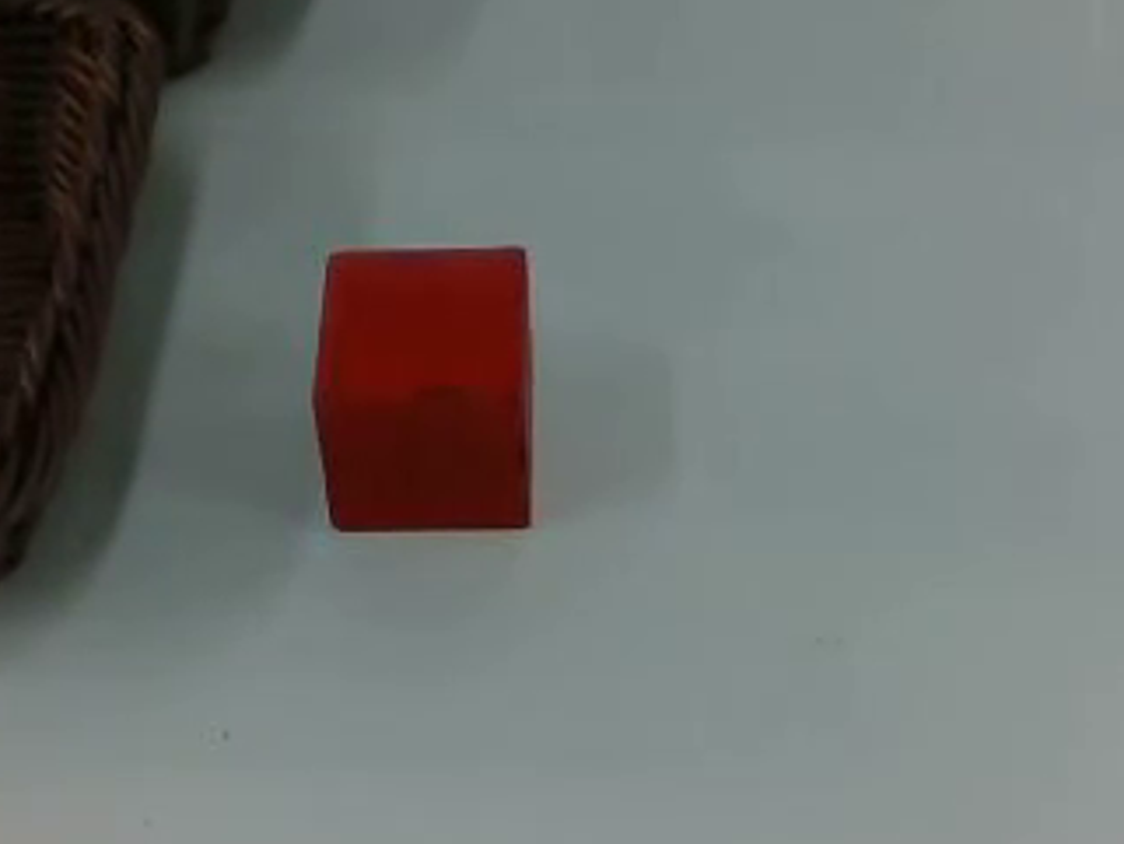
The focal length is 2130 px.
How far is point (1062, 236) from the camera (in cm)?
57.9
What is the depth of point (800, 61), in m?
0.635
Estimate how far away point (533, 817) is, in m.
0.465
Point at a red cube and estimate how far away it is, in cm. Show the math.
Position in the image: (421, 390)
Edges: (423, 250), (423, 530)
Span in the image = 530 - 250 = 280 px
Actual span ≈ 6.7 cm
Distance = focal length * actual span / span in the image = 2130 * 6.7 / 280 = 51.0 cm
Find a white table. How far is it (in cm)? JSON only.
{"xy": [1031, 765], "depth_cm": 46.8}
